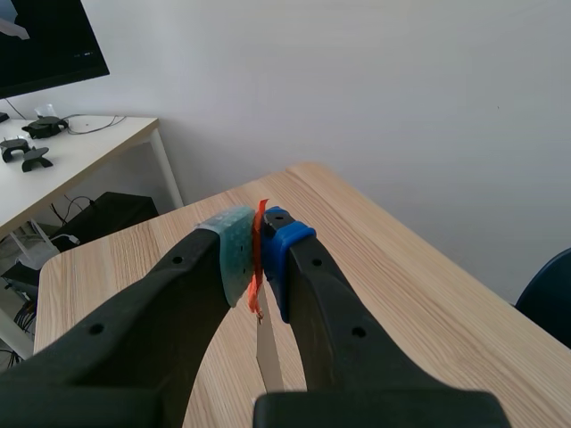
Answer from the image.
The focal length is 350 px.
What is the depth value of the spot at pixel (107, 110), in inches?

I'd say 51.5 in.

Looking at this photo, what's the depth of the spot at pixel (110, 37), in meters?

I'd say 1.123 m.

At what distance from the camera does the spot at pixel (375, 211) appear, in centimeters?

That's 67.7 cm.

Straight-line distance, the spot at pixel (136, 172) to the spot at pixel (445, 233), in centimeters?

My estimate is 118.0 cm.

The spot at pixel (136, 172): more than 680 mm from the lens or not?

Yes.

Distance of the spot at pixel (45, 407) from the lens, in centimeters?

Looks like 4.3 cm.

